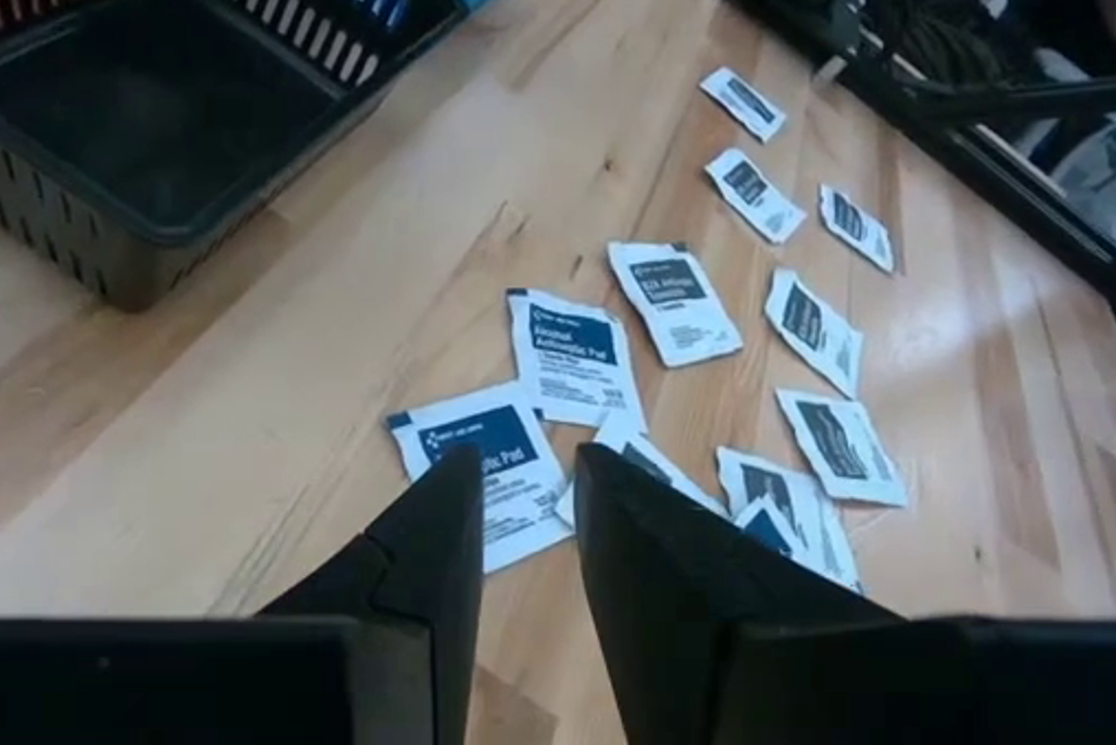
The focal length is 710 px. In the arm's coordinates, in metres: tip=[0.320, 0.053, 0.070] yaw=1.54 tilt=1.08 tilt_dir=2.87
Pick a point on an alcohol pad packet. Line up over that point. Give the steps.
Alcohol pad packet: at (486, 418)
Spot straight below the gripper: (370, 636)
Offset right in the picture ≈ 0.030 m
Offset up in the picture ≈ 0.068 m
Picture right, in the arm's axes = (cos(yaw), sin(yaw)) = (cos(1.54), sin(1.54)) = (0.031, 1.000)
Picture up, in the arm's axes = (-sin(yaw), cos(yaw)) = (-1.000, 0.031)
Move = offset right × picture right + offset up × picture up = 0.030 × (0.031, 1.000) + 0.068 × (-1.000, 0.031) = (-0.067, 0.032) m
Target = tip + move = (0.320, 0.053) + (-0.067, 0.032) = (0.253, 0.085) m
Distance to move = √((-0.067)² + 0.032²) = 0.074 m
Lined up already (within 0.02 m)? 0.074 ≥ 0.02, so no
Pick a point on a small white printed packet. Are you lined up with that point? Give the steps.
Small white printed packet: at (767, 209)
Spot straight below the gripper: (370, 636)
Offset right in the picture ≈ 0.197 m
Offset up in the picture ≈ 0.244 m
Picture right, in the arm's axes = (cos(yaw), sin(yaw)) = (cos(1.54), sin(1.54)) = (0.031, 1.000)
Picture up, in the arm's axes = (-sin(yaw), cos(yaw)) = (-1.000, 0.031)
Move = offset right × picture right + offset up × picture up = 0.197 × (0.031, 1.000) + 0.244 × (-1.000, 0.031) = (-0.238, 0.205) m
Target = tip + move = (0.320, 0.053) + (-0.238, 0.205) = (0.082, 0.258) m
Distance to move = √((-0.238)² + 0.205²) = 0.314 m
Lined up (within 0.02 m)? 0.314 ≥ 0.02, so no
